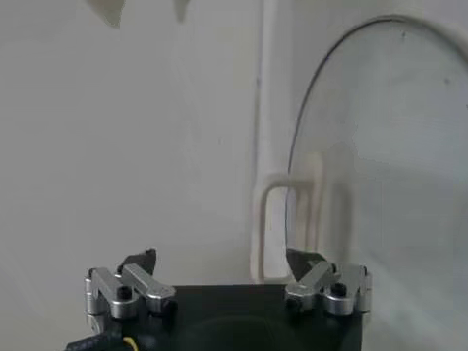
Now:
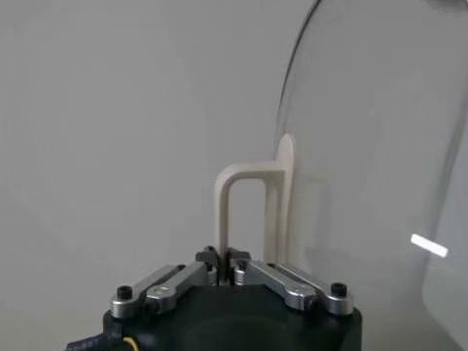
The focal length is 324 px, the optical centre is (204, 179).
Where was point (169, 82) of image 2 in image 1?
[2, 76]
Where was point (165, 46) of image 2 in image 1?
out of view
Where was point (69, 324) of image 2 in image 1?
out of view
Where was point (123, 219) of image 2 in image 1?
out of view
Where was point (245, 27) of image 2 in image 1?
[63, 25]
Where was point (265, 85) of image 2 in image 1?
[88, 75]
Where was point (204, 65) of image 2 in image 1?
[31, 60]
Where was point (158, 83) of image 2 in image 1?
out of view
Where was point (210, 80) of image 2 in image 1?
[39, 72]
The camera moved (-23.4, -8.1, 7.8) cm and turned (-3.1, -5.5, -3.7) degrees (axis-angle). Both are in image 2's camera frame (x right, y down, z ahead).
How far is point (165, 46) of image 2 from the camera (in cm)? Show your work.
Match in image 1: out of view, so can't triangulate
Depth by eye ≈ 49.3 cm
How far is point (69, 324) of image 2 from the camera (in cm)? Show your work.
Match in image 1: out of view, so can't triangulate
Depth by eye ≈ 64.5 cm
